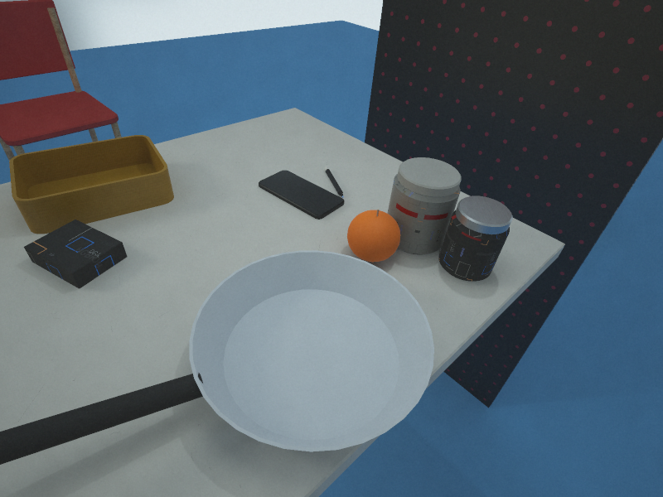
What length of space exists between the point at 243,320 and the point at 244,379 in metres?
0.076

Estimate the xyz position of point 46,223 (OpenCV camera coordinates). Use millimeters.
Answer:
(-388, -34, 538)

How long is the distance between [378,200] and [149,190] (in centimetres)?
36.0

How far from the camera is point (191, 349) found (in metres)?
0.369

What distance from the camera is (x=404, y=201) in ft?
1.700

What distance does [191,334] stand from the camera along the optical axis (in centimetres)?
38.1

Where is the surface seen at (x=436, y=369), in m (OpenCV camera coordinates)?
(0.112, 0.130, 0.423)

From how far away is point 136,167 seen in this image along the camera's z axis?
0.690 meters

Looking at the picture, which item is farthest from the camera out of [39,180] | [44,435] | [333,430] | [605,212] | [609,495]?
[609,495]

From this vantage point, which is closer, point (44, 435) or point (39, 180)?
point (44, 435)

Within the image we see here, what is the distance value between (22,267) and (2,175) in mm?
2241

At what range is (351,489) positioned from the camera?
3.601 ft

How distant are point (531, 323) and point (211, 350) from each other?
93.6cm

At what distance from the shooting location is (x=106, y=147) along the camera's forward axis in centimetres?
65.5

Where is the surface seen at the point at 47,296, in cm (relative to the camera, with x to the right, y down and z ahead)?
(-33.2, 5.6, 46.2)

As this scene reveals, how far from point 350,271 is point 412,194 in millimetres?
129

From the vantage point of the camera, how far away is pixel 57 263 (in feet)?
1.531

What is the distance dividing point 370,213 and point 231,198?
248mm

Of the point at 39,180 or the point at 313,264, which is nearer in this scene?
the point at 313,264

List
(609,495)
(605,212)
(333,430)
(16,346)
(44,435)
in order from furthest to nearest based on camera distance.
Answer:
(609,495), (605,212), (16,346), (333,430), (44,435)

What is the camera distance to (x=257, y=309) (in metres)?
0.464

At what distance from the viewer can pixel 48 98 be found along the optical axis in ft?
6.154

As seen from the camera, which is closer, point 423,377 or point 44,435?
point 44,435
